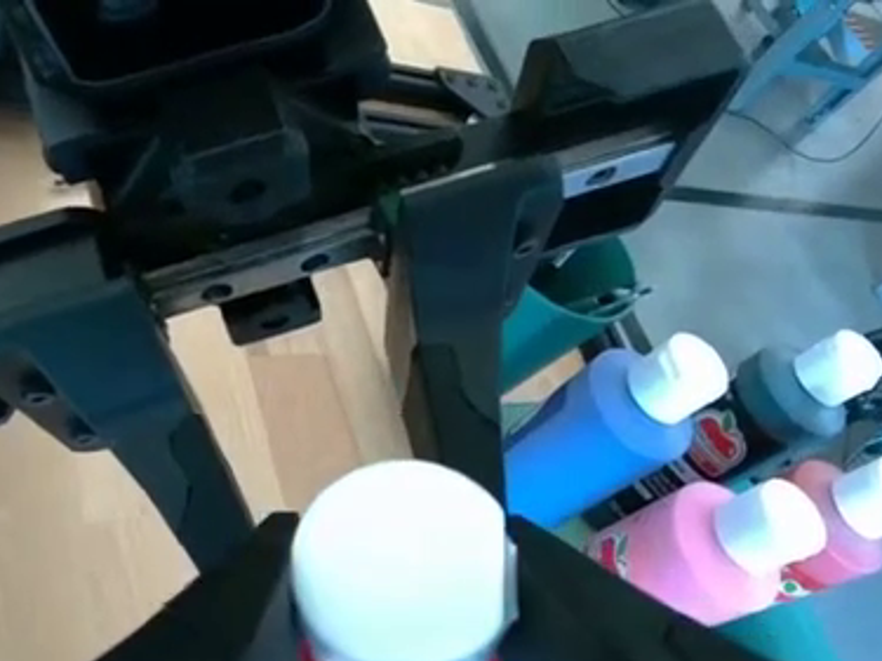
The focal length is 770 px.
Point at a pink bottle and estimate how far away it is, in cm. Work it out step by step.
Pixel: (702, 549)
Endpoints: (682, 490), (744, 615)
Size in the image = sqrt((744 - 682)^2 + (615 - 490)^2) = 140 px
Real size ≈ 4.7 cm
Distance from the camera = focal length * real size / size in the image = 770 * 4.7 / 140 = 25.9 cm
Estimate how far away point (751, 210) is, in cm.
262.6
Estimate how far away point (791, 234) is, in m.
2.65
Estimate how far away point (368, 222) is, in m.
0.15
